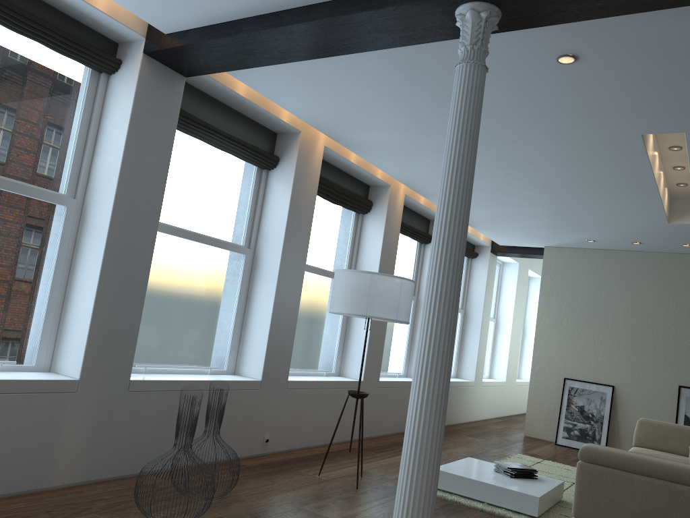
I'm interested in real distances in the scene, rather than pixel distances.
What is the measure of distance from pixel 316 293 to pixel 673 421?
5.46 metres

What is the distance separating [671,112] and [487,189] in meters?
2.74

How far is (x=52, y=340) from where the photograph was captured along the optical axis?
13.1 feet

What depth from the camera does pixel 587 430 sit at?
8666 mm

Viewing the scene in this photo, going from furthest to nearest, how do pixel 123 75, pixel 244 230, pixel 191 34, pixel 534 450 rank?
pixel 534 450 > pixel 244 230 > pixel 123 75 > pixel 191 34

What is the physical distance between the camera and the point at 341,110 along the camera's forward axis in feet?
16.1

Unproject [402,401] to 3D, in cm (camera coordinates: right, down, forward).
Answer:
(75, 186, 780)

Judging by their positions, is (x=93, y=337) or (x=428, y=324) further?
(x=93, y=337)

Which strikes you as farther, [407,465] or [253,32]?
[253,32]

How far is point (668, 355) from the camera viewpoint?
27.6ft

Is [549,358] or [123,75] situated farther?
[549,358]

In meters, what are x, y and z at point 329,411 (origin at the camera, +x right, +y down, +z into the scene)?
(-0.16, 1.61, 6.34)

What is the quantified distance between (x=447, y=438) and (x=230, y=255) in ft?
14.1

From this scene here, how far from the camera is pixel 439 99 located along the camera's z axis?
438cm

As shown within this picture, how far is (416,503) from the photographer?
104 inches

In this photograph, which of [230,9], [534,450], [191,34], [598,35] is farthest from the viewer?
[534,450]

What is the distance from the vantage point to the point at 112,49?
4.21m

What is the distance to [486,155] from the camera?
5499mm

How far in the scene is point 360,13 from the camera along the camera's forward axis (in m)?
3.15

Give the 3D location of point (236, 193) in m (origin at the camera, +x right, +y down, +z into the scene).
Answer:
(-1.00, -0.60, 5.47)

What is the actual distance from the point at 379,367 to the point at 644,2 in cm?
523

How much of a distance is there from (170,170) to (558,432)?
6.92 m

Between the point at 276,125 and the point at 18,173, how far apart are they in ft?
7.72
